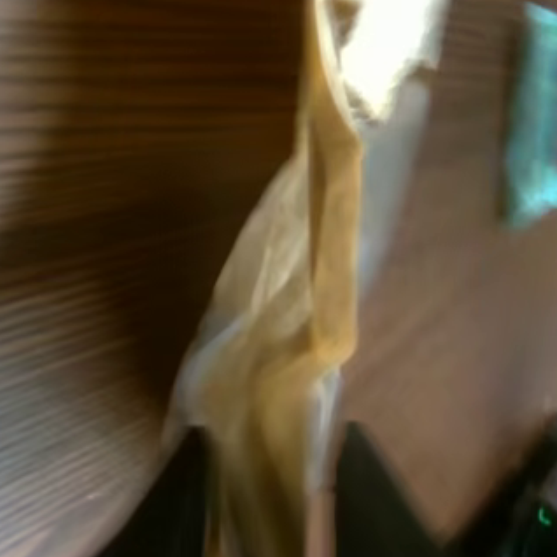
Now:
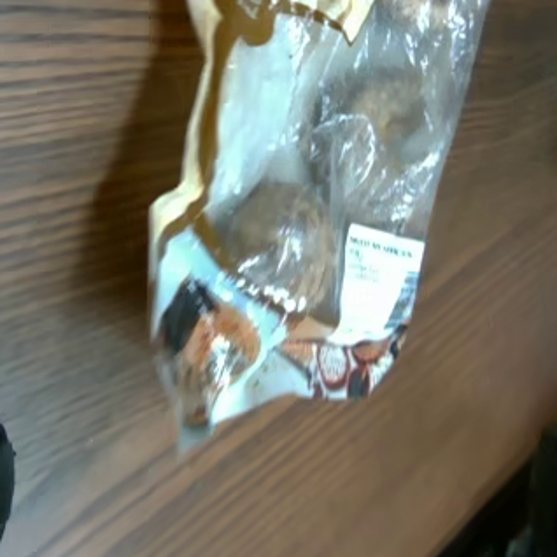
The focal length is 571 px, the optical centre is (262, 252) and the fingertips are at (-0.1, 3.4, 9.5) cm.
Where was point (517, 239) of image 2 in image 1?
[466, 291]
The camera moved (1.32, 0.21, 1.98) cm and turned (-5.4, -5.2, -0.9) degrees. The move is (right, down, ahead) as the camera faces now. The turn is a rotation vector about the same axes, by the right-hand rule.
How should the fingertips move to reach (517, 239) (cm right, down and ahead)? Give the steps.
In image 1: (466, 291)
Lens distortion: small
Without the rotation = (466, 291) rotated by (5.4, 5.2, 0.9) degrees = (526, 241)
Disparity in x = 526 − 517 = 9 px, too small to triangulate
Estimated depth ≈ 31.8 cm
Right of the camera = (x − centre x) × depth / focal length = (517 − 262) × 31.8 / 571 = 14.2 cm
Down from the camera = (y − centre y) × depth / focal length = (239 − 252) × 31.8 / 571 = -0.7 cm
Offset = (right, down, depth) − fingertips = (14.2, -0.7, 31.8) − (-0.1, 3.4, 9.5) = (14.3, -4.1, 22.3) cm
Between the fingers? no
